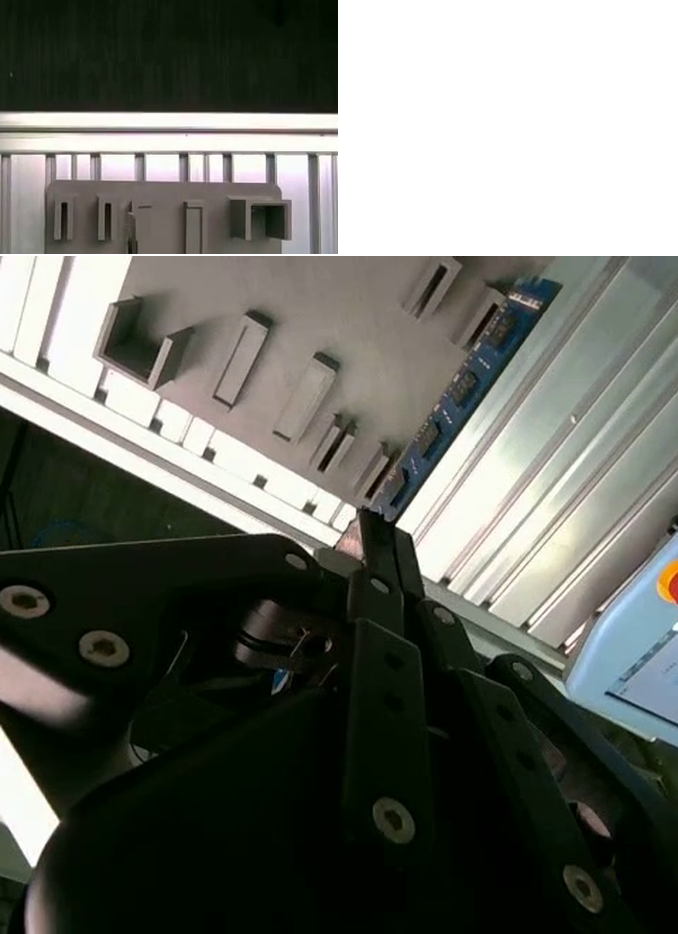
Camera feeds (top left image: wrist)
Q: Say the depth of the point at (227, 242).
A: 39.3 cm
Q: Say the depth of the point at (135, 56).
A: 124.3 cm
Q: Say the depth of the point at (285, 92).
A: 130.8 cm
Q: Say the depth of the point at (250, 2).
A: 133.1 cm
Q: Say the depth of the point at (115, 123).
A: 39.8 cm
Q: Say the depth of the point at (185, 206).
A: 38.6 cm
